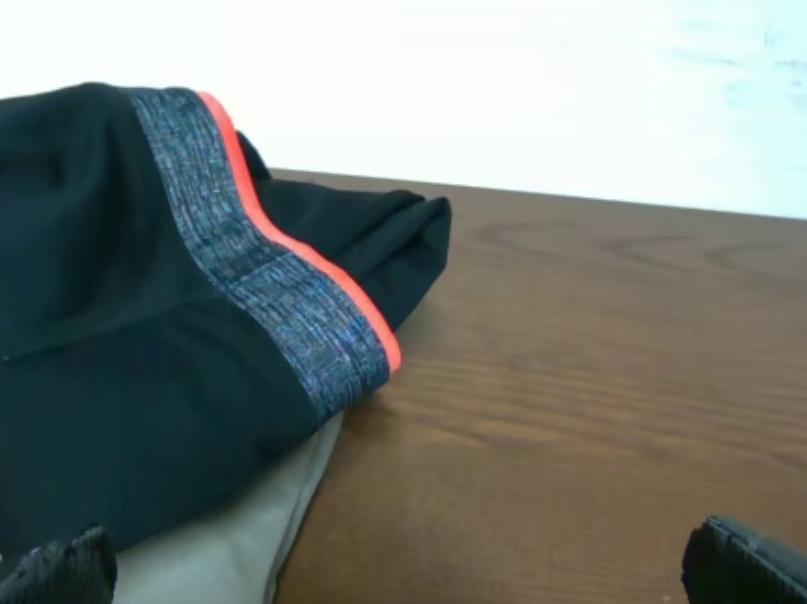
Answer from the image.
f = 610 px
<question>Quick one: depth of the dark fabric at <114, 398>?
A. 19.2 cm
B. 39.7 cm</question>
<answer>A</answer>
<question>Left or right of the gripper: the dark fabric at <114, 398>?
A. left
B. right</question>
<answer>A</answer>
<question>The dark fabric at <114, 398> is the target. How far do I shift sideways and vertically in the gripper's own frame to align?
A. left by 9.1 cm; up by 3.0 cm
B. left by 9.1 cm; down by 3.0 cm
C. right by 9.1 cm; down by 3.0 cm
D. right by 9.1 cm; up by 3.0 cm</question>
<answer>B</answer>
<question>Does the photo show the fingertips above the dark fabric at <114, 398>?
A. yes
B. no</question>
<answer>B</answer>
